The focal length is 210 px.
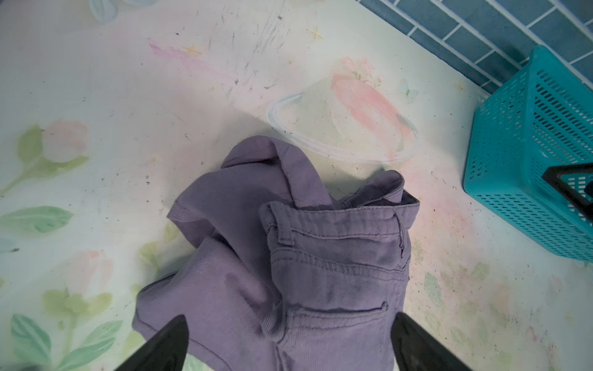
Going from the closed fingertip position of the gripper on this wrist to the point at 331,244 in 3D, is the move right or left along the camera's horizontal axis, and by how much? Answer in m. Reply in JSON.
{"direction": "right", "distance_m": 0.041}

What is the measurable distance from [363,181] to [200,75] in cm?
26.7

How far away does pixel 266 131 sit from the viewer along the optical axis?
287mm

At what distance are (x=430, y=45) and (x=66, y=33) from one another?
1.932 ft

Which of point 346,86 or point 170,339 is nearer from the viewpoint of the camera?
point 170,339

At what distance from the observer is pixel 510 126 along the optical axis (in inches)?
13.39

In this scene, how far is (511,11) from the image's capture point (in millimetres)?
352

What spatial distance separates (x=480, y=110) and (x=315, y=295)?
52.1cm

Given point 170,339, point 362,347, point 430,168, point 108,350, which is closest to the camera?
point 170,339

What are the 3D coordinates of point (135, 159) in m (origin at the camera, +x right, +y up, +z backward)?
(-0.174, 0.042, -0.234)

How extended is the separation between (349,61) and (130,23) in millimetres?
313

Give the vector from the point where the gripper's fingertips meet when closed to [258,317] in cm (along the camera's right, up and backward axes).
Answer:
(-2.7, -4.7, -9.2)

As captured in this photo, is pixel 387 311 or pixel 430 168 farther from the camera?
pixel 430 168

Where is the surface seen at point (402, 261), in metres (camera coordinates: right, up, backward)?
(0.133, -0.068, -0.244)

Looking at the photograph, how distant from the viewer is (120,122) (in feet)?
0.771

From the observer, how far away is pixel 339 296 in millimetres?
158

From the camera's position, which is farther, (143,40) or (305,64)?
(305,64)

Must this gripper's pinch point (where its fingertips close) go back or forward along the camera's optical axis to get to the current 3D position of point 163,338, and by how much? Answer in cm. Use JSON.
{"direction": "back", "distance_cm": 1.8}

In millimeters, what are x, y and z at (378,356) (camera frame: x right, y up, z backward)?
(80, -131, -186)

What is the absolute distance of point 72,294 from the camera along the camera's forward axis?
200mm

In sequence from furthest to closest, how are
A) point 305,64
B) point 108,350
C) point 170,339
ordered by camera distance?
point 305,64, point 108,350, point 170,339

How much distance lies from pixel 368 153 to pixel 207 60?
0.266m

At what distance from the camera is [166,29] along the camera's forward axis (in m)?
0.267

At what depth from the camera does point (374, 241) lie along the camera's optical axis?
0.713 feet

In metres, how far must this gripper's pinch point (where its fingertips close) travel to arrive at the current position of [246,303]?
0.111

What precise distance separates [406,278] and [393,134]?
0.221 meters

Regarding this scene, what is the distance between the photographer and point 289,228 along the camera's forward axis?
0.168 meters
